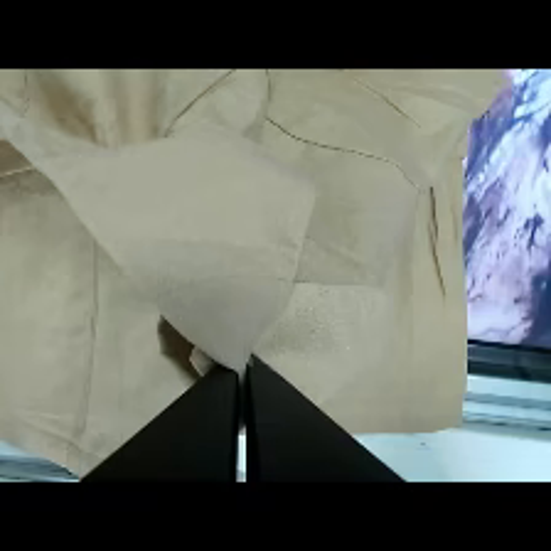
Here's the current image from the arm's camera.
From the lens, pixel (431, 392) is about 39.9 cm away.
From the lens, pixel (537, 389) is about 41.6 cm away.
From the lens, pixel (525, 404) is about 42.1 cm away.
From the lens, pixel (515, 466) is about 43.9 cm away.
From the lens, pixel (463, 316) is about 37.8 cm away.
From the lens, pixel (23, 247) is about 38.9 cm away.
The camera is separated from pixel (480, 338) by 40.6 cm.
